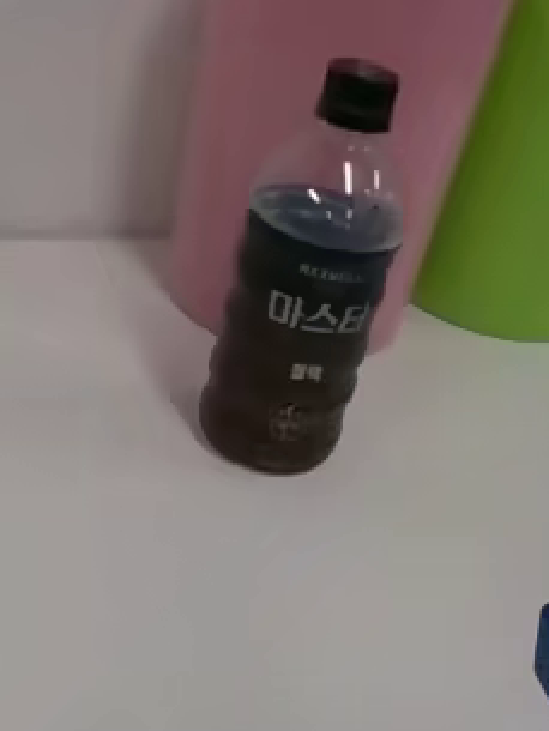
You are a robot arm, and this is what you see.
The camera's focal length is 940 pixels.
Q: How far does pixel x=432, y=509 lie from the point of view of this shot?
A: 17.4 inches.
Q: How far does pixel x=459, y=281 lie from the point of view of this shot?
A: 24.0 inches.
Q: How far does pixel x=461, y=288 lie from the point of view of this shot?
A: 24.1 inches.
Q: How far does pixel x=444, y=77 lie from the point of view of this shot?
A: 18.5 inches.
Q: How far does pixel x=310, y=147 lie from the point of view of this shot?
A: 15.3 inches.
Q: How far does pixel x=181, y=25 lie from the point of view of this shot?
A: 22.6 inches.
